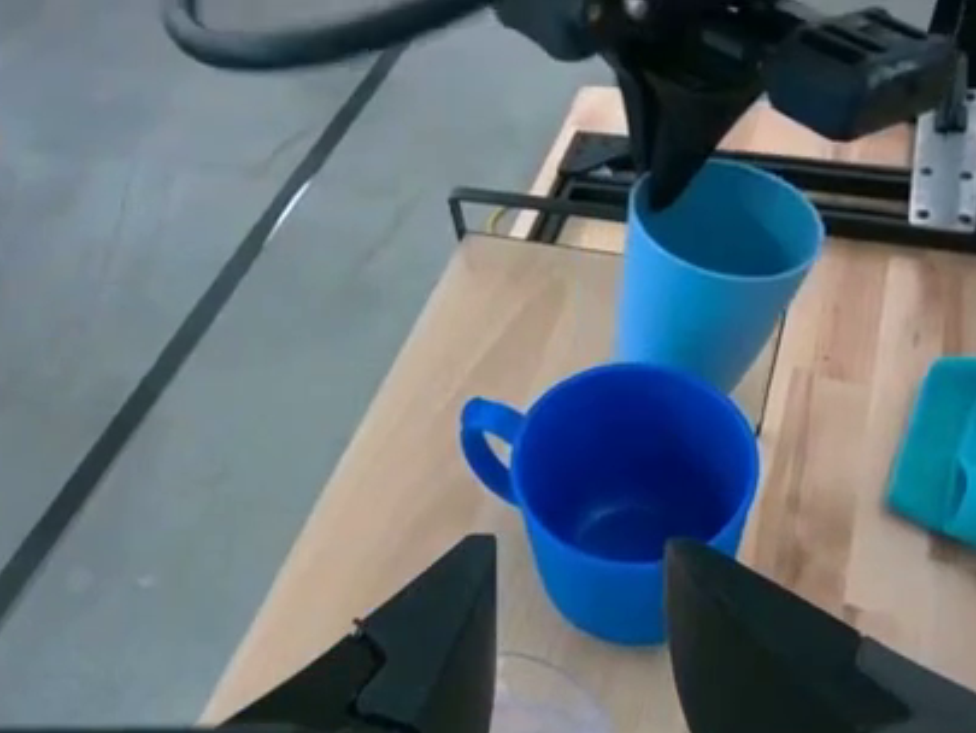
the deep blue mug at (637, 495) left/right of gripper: right
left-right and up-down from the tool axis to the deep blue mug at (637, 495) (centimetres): right: 4.5; down: 8.7
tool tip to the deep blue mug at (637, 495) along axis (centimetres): 21.5
